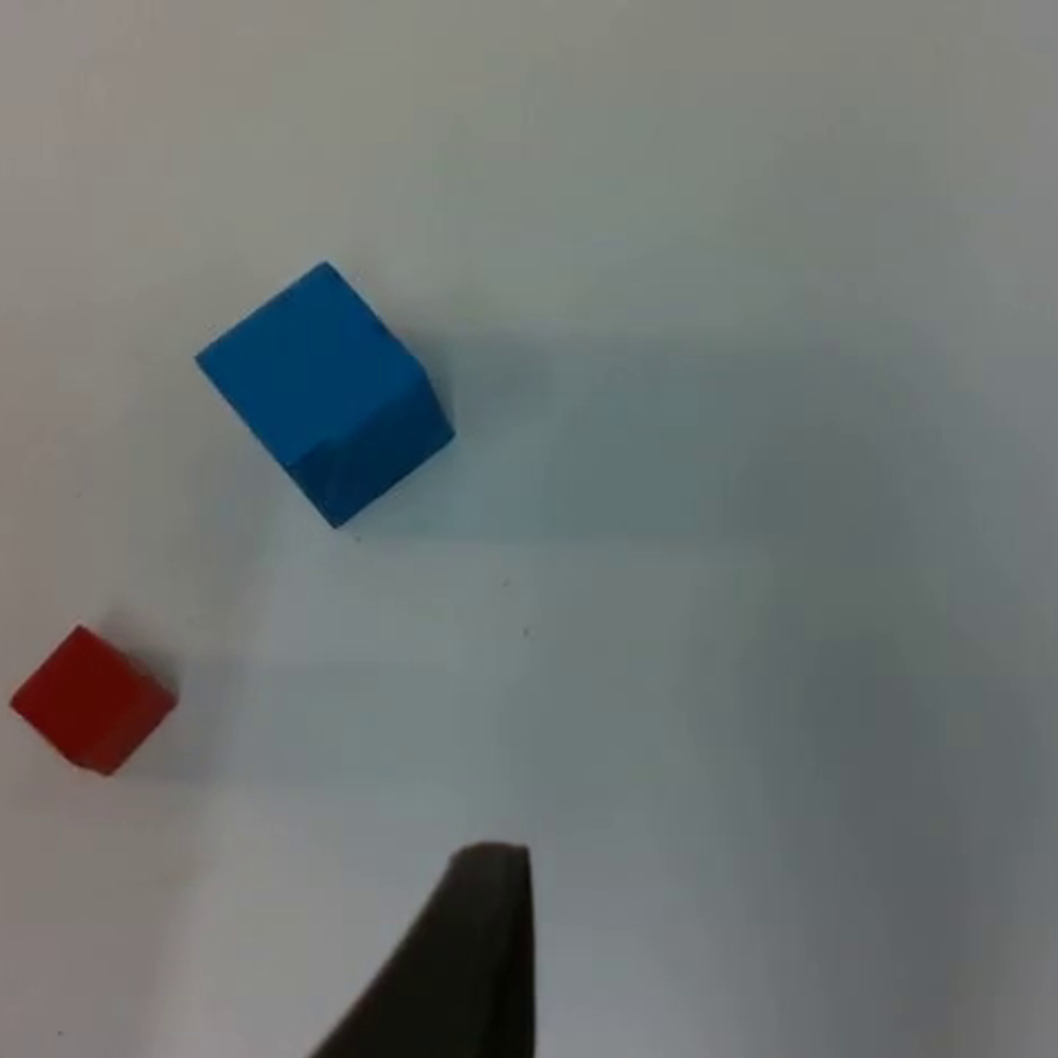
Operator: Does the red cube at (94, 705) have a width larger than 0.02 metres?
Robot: yes
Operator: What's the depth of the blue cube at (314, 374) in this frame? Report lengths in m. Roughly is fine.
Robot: I'd say 0.39 metres.
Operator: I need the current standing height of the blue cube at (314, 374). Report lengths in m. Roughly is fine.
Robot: It stands 0.05 metres high.
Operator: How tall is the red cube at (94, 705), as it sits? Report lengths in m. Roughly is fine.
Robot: I'd say 0.03 metres.
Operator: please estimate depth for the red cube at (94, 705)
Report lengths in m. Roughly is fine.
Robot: It's about 0.39 metres away.
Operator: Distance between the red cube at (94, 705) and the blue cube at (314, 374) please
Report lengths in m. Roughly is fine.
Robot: They're about 0.11 metres apart.
